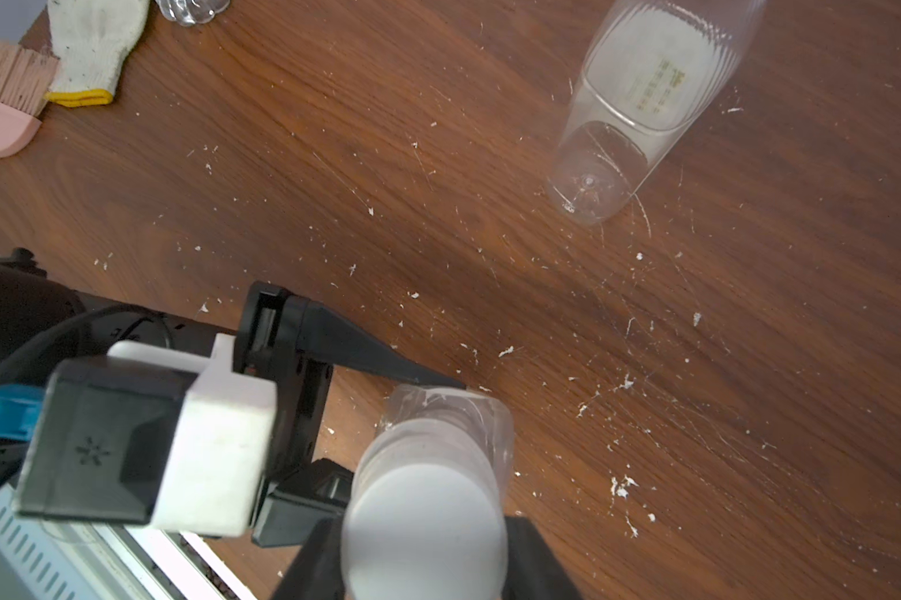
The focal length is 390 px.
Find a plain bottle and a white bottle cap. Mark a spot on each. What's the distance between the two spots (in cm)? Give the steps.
Plain bottle: pixel (642, 103), depth ~ 18.7 cm
White bottle cap: pixel (424, 555), depth ~ 8.4 cm
Gap in the image plane ~ 18.2 cm
Depth gap = 18.7 - 8.4 = 10.3 cm
Straight-line distance = sqrt(gap in the image plane**2 + depth gap**2) = sqrt(18.2**2 + 10.3**2) = 20.9 cm
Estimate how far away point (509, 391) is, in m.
0.299
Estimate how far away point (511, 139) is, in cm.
33.6
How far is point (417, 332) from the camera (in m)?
0.315
